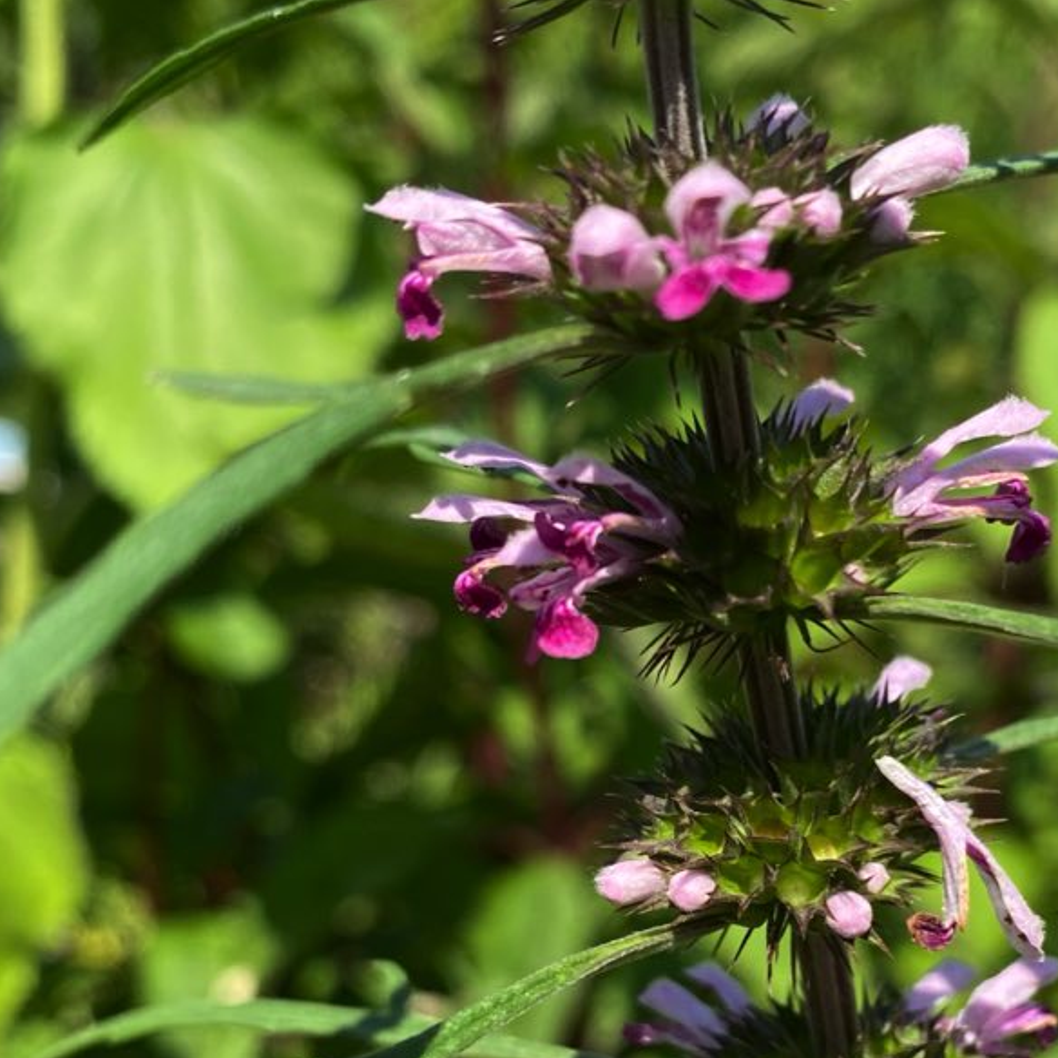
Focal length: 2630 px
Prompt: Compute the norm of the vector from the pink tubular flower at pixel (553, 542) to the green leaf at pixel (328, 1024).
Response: 34 mm

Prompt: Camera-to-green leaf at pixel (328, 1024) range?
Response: 156 mm

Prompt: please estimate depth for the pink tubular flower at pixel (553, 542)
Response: 142 mm

